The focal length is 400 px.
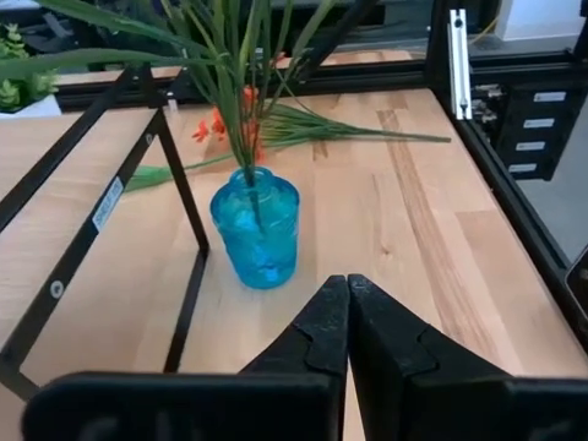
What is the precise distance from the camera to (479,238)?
0.377 m

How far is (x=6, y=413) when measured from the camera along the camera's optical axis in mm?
279

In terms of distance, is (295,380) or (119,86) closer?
(295,380)

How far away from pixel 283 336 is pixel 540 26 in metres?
3.927

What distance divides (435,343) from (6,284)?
180 mm

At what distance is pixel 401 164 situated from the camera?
18.83 inches

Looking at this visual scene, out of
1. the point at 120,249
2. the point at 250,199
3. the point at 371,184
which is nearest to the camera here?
the point at 250,199

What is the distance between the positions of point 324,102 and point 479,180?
0.279m

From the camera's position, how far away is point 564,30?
10.119 ft

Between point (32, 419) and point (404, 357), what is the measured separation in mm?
49

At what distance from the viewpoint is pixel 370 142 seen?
1.715ft

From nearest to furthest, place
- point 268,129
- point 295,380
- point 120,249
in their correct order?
point 295,380
point 120,249
point 268,129

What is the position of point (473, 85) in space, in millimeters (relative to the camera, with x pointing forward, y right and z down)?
(636, 290, -219)

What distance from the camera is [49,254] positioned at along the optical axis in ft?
0.596

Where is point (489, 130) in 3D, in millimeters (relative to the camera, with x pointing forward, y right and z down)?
(684, 339, -156)

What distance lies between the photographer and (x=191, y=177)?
491mm

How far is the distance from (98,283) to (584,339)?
1.330 ft

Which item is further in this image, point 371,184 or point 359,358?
point 371,184

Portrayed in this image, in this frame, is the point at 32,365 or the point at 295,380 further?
the point at 32,365

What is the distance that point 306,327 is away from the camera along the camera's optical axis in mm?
72

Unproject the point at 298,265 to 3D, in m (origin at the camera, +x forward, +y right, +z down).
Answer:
(0.367, 0.004, 0.041)

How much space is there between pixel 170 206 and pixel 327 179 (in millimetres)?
182

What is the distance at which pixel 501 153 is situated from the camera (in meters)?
0.695
